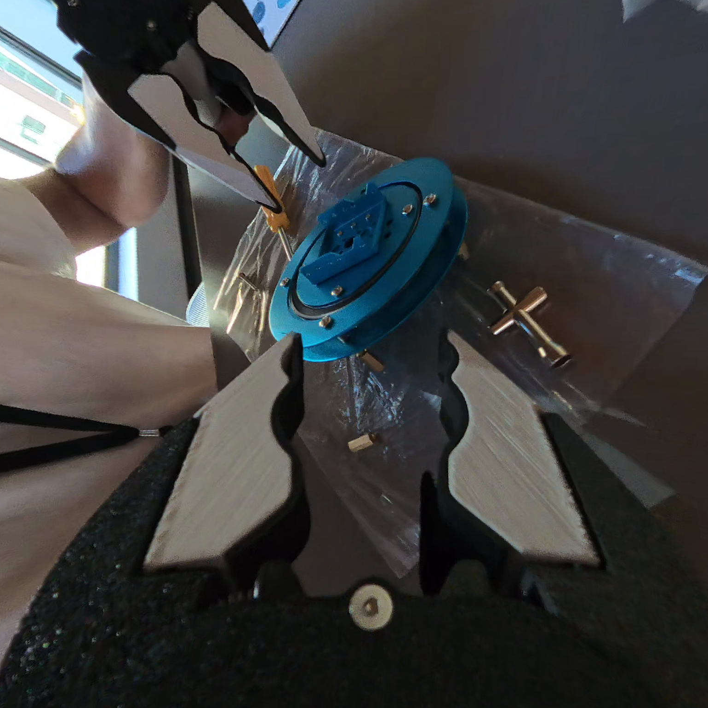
How far does the disc at <436, 197> lie from the point of view of this shot? (in m) Digits only.

0.162

Tell me the distance between the camera and the sheet at <603, 287>. (in m) Digits only.

0.138

The brass standoff at <362, 442> is it farther from camera than pixel <602, 278>? Yes or no?

yes

The sheet at <603, 287> from the disc at <436, 197>, distance? (in m) Digits only.

0.077

For pixel <473, 205> and pixel <651, 321>, whose distance to the camera is larger?

pixel <473, 205>

Can you tell how far pixel <165, 282> is from the camera? (in m) Digits only.

2.159

Where along the depth axis is pixel <425, 53>, counting from the camera? (in m) Digits only.

0.240

